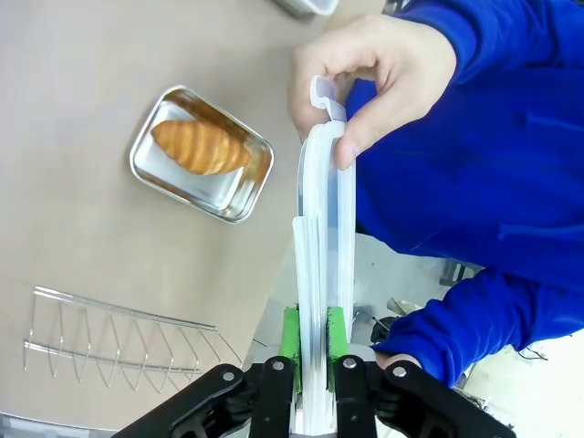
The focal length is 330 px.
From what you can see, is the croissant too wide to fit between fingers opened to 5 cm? yep
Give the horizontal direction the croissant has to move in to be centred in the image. right
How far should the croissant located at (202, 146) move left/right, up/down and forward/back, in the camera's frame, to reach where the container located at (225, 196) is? right: 1.8 cm, down: 6.0 cm, forward: 7.5 cm
